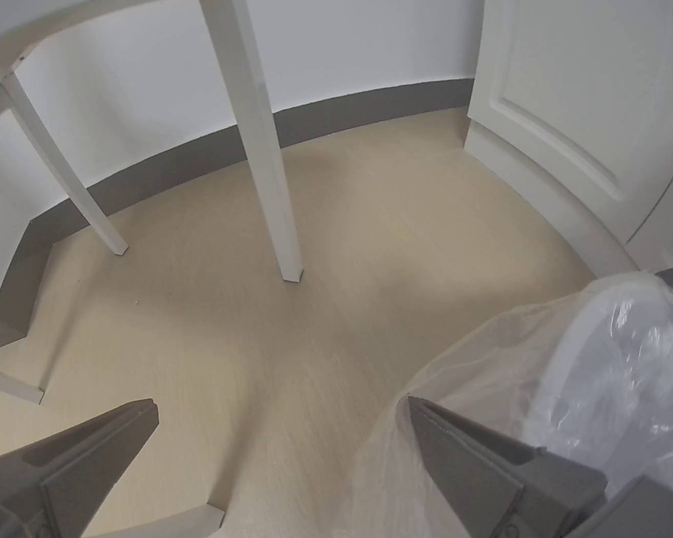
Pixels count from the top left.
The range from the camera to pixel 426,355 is 0.329 metres.
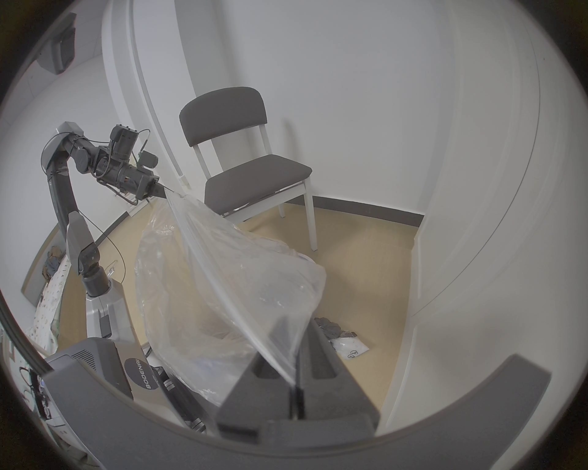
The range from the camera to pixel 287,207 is 1.149 metres.
